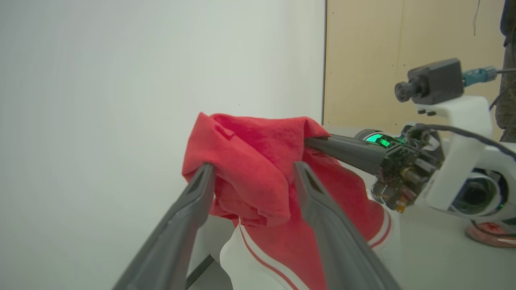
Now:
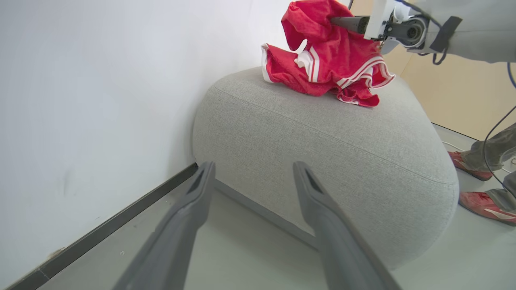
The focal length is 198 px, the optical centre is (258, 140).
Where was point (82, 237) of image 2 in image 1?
out of view
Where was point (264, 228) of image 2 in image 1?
out of view
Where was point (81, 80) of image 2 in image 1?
[128, 233]
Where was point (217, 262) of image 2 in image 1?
out of view
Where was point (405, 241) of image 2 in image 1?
out of view
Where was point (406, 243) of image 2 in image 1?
out of view
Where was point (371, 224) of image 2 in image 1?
out of view
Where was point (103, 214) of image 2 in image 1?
out of view
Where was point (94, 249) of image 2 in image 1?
out of view
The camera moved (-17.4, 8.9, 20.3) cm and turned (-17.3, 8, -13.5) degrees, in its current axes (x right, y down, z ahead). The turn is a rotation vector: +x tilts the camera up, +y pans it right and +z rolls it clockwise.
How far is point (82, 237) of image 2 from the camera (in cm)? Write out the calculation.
Match in image 1: out of view, so can't triangulate
Depth ≈ 39.2 cm
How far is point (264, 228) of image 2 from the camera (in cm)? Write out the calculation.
Match in image 1: out of view, so can't triangulate
Depth ≈ 54.7 cm
